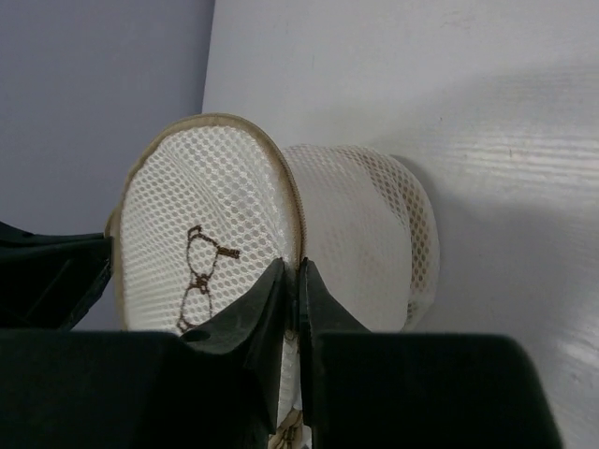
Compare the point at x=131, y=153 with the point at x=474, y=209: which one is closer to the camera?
point at x=474, y=209
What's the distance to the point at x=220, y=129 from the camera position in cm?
16.9
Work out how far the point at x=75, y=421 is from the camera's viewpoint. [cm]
2.9
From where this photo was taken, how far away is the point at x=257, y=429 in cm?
8.7
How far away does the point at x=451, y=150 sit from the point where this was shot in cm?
24.3
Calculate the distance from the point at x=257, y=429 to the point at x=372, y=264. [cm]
11.8
